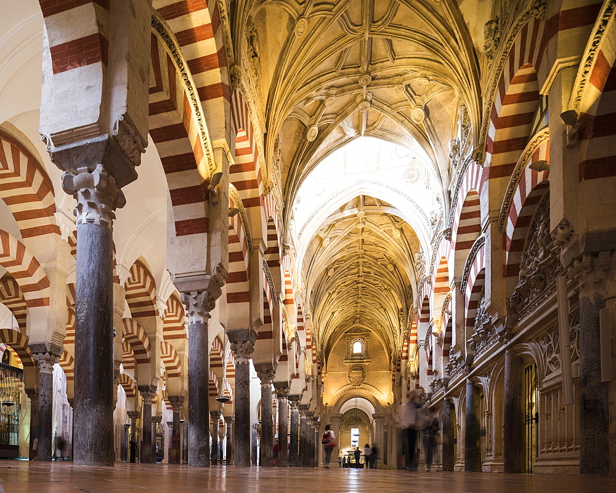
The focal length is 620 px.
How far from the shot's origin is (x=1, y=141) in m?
10.1

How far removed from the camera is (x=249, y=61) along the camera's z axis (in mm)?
10656

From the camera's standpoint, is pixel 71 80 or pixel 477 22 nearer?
pixel 71 80

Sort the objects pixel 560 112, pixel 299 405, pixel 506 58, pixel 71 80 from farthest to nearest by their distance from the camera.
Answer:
pixel 299 405, pixel 506 58, pixel 560 112, pixel 71 80

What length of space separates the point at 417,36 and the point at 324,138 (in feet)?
13.4

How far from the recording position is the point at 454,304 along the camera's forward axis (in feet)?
44.2

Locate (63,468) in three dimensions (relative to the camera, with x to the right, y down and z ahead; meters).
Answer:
(-1.65, 1.50, 4.22)

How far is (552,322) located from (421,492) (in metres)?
6.40

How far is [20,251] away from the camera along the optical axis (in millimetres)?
10930

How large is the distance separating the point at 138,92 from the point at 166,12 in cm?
283

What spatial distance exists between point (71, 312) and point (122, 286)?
9.67 feet

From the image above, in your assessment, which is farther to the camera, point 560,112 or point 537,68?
point 537,68

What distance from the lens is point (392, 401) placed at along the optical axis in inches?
1372

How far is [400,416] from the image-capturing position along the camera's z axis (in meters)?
10.9

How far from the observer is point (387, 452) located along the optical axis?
113ft

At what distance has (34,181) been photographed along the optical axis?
1058cm

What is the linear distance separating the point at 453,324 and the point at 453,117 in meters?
5.10

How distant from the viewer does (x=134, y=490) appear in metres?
2.12

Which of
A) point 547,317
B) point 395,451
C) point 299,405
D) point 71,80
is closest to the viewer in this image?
point 71,80

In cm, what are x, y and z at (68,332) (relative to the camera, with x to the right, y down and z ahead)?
(-579, 208, 1503)

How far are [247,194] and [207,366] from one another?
411 centimetres

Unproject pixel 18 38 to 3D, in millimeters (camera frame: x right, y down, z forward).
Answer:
(-3643, -2617, 7828)

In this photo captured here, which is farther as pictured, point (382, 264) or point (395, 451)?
point (395, 451)
